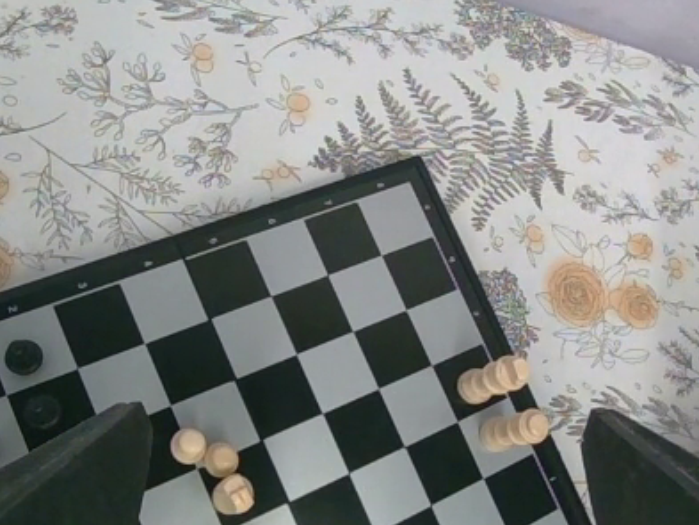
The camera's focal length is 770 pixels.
For the spot at (625, 18) and the spot at (176, 218), whose distance to the camera is larger?
a: the spot at (625, 18)
b: the spot at (176, 218)
a

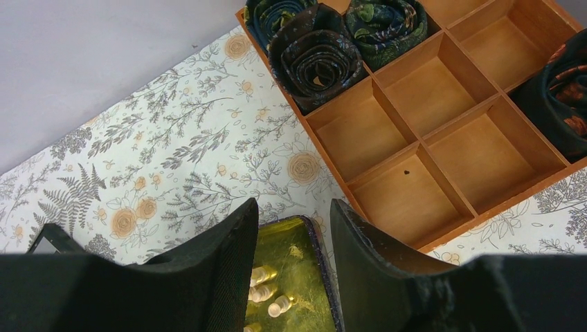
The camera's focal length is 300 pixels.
For the spot at (435, 98) and the spot at (488, 296), whose distance to the camera is larger?
a: the spot at (435, 98)
b: the spot at (488, 296)
a

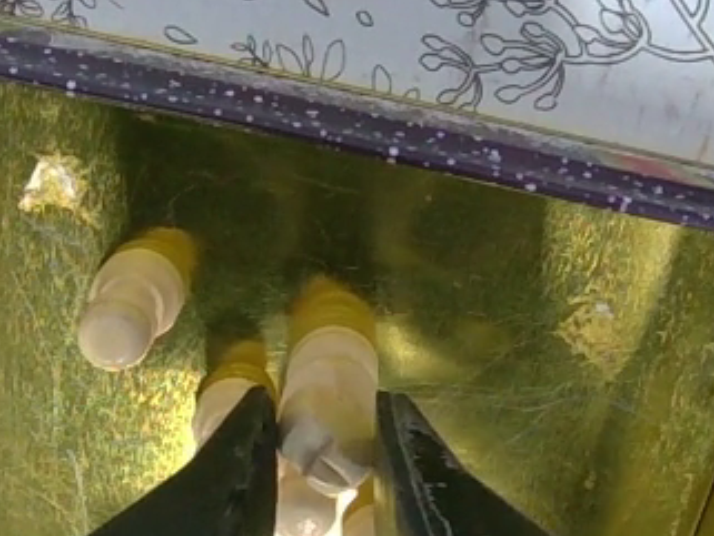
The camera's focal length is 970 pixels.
For the spot at (343, 437) and the spot at (147, 425), whose distance to the camera is larger?
a: the spot at (343, 437)
b: the spot at (147, 425)
b

